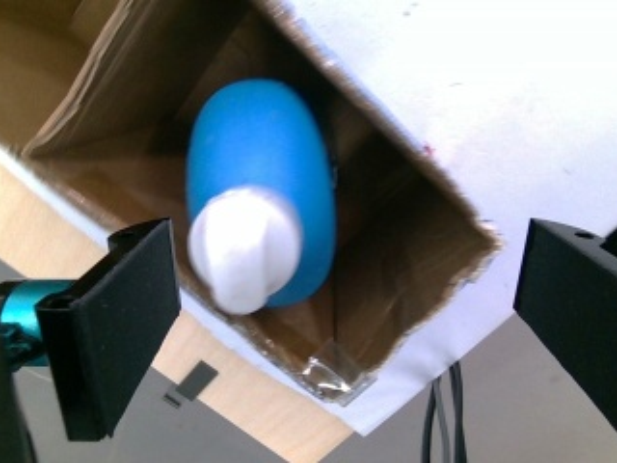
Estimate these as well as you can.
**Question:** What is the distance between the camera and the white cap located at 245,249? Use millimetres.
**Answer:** 114mm

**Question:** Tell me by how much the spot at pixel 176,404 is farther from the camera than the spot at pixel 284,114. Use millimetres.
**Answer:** 1086mm

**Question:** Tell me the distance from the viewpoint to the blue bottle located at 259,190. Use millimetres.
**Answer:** 123mm

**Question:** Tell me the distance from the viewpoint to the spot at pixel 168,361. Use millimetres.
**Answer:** 384mm

